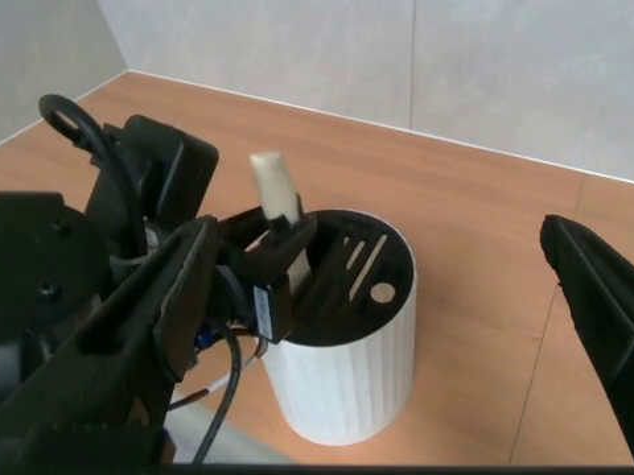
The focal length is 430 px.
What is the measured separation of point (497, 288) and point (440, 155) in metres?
0.312

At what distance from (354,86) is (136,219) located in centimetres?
65.8

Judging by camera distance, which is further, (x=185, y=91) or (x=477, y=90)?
(x=185, y=91)

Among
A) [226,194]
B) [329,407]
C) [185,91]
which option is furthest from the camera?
[185,91]

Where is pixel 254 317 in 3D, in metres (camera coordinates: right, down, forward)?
(-0.041, 0.053, 0.289)

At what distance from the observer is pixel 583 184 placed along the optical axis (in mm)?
690

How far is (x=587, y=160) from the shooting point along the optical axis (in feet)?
2.202

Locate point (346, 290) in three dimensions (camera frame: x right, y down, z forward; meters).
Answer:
(0.025, 0.046, 0.364)

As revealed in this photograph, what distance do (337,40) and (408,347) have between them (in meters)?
0.595

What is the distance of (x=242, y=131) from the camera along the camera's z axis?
3.069 feet

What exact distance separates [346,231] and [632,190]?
0.550 m

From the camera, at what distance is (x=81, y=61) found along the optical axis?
1.053 meters

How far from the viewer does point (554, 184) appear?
69.2cm

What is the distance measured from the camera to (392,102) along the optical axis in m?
0.801

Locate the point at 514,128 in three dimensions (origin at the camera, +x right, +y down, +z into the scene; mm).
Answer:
(335, -186, 704)

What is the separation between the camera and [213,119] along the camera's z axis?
3.203ft

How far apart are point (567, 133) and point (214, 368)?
0.635 meters

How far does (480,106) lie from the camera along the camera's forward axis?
2.331 ft

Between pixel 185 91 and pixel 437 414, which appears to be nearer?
pixel 437 414

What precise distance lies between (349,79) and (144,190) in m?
0.641

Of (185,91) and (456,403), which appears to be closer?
(456,403)

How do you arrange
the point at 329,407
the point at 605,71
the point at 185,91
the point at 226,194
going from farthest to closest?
the point at 185,91, the point at 226,194, the point at 605,71, the point at 329,407

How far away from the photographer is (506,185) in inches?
28.33
